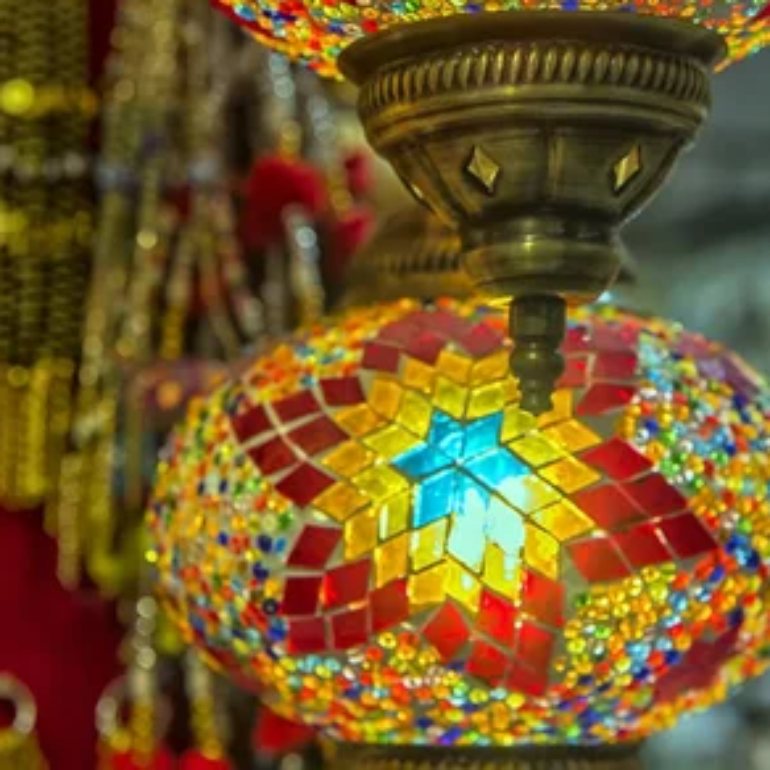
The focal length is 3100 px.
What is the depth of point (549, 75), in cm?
71.2
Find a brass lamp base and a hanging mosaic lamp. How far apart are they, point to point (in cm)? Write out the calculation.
Brass lamp base: pixel (536, 148), depth ≈ 71.9 cm
Hanging mosaic lamp: pixel (489, 533), depth ≈ 80.6 cm
Difference across the image ≈ 10.6 cm
Depth difference = 80.6 − 71.9 = 8.7 cm
Straight-line distance = √(difference across the image² + depth difference²) = √(10.6² + 8.7²) = 13.7 cm
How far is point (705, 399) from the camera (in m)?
0.843
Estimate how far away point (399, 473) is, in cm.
81.9
